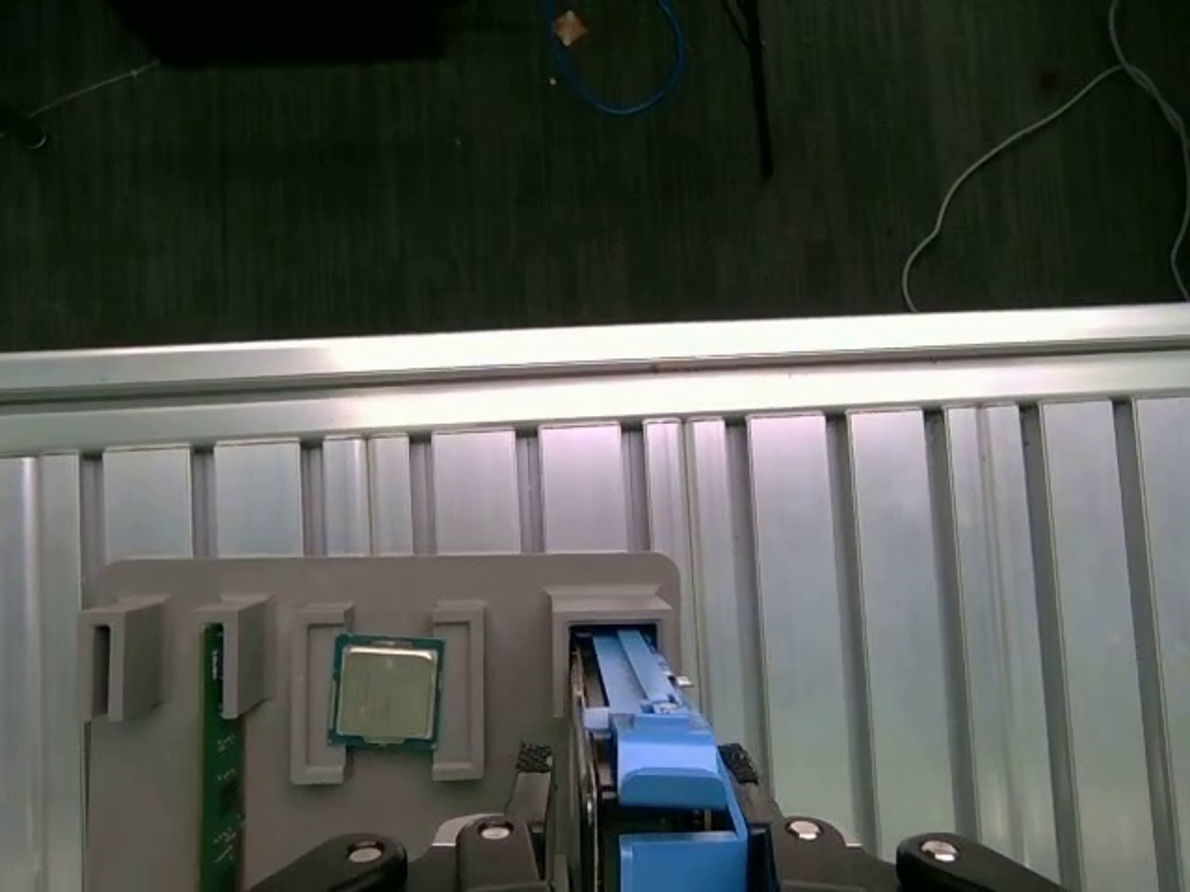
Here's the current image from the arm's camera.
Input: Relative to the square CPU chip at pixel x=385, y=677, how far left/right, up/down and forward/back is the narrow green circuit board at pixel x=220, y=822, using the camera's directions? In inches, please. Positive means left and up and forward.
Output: (+2.0, -1.7, -0.5)
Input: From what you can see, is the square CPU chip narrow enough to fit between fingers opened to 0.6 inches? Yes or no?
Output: no
